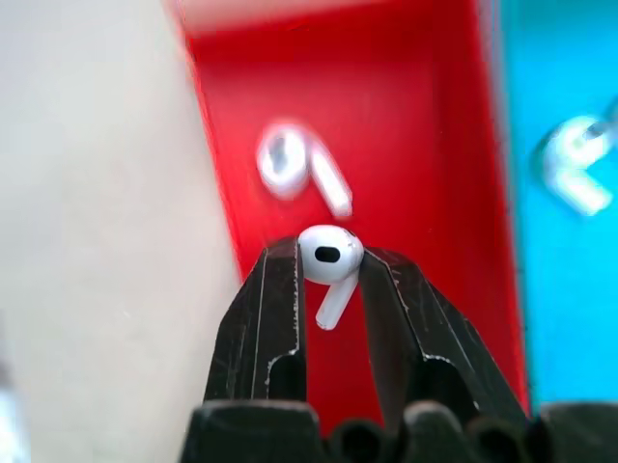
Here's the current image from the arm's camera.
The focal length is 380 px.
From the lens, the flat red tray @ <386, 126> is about 11.7 centimeters away.
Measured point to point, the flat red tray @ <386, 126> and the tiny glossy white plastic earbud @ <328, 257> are 4.7 centimeters apart.
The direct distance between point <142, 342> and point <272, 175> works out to 7.4 centimeters.
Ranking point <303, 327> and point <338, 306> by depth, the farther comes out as point <338, 306>.
